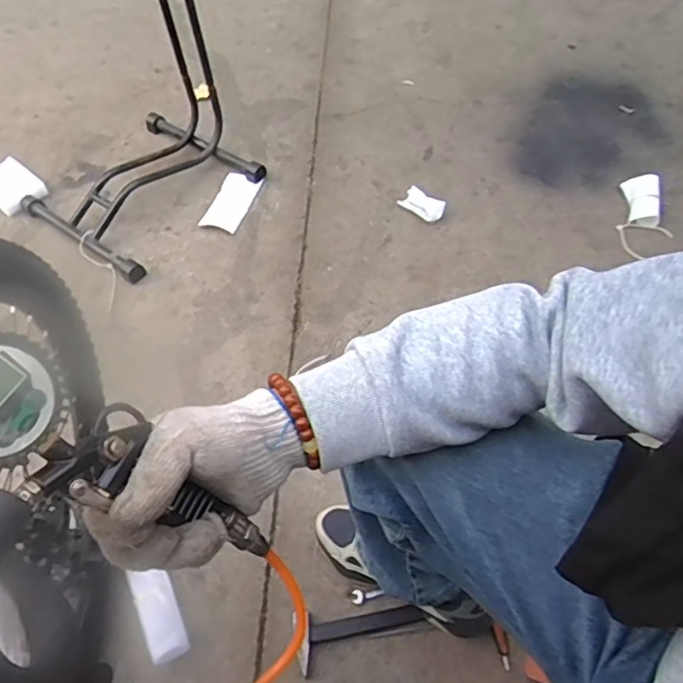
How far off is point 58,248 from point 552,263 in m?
1.113

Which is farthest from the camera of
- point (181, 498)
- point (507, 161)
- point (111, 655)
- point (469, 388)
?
point (507, 161)

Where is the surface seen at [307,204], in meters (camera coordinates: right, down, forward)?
(-0.082, -0.328, 1.424)

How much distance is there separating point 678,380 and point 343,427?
0.215 meters

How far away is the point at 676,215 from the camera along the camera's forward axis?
135.4cm

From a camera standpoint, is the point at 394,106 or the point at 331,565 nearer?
the point at 331,565

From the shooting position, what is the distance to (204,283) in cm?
130.3

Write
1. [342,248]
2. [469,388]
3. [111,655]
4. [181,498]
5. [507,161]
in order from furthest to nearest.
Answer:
[507,161]
[342,248]
[111,655]
[469,388]
[181,498]

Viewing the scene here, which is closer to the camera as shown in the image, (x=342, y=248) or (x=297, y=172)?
(x=342, y=248)

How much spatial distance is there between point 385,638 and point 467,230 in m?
0.871

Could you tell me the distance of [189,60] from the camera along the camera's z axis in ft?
4.740

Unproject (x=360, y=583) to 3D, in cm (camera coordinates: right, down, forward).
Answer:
(3.0, 37.1, 91.5)

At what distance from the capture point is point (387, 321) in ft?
4.070

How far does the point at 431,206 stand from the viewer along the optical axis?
54.48 inches

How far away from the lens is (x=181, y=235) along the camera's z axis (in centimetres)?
138.7

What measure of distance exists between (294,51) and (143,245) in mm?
862

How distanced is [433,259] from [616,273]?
0.943 m

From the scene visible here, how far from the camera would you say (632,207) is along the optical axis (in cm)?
135.1

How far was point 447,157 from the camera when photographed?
4.981 ft

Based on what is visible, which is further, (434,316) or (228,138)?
(228,138)

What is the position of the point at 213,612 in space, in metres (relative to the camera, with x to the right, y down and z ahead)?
(-0.194, 0.411, 0.903)

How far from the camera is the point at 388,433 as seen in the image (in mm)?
434

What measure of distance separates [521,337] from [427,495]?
0.164 metres
